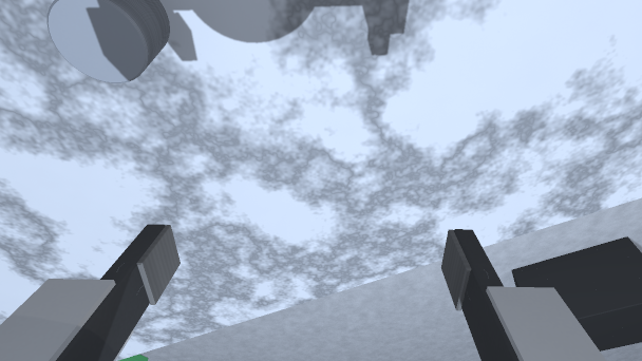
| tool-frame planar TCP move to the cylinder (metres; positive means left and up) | (+0.086, +0.062) |
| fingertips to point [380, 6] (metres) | 0.129 |
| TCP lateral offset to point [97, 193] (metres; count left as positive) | +0.162 |
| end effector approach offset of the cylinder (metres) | 0.064 |
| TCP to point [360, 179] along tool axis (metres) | 0.132 |
